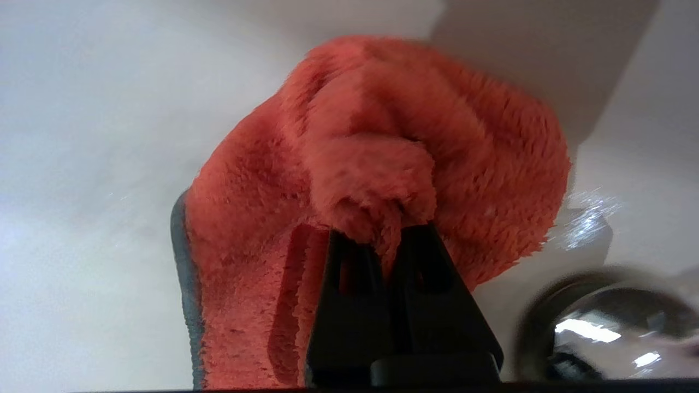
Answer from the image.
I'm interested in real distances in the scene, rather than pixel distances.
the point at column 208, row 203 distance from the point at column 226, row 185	10 mm
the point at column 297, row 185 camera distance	113 mm
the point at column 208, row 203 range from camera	116 mm
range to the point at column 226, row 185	113 mm
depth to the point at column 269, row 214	115 mm
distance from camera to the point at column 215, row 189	114 mm
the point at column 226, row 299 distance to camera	125 mm
